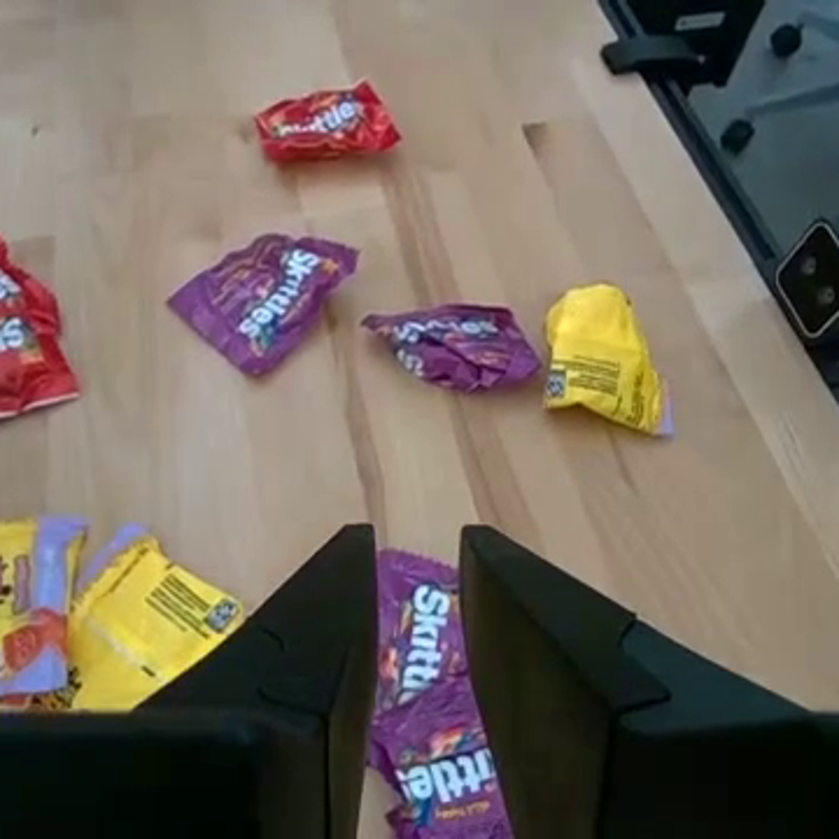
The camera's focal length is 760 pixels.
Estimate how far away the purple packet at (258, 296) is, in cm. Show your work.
True size: about 7.8 cm
Edge pixels: (211, 343), (317, 238)
Apparent size = sqrt((317 - 211)^2 + (343 - 238)^2) = 149 px
Distance = focal length * true size / apparent size = 760 * 7.8 / 149 = 39.8 cm
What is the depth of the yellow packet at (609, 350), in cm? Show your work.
True size: about 6.3 cm
Edge pixels: (609, 287), (609, 418)
Apparent size = 418 - 287 = 131 px
Distance = focal length * true size / apparent size = 760 * 6.3 / 131 = 36.5 cm
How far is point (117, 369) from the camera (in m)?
0.375
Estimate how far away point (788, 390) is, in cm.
36.5
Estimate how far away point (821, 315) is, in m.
0.362
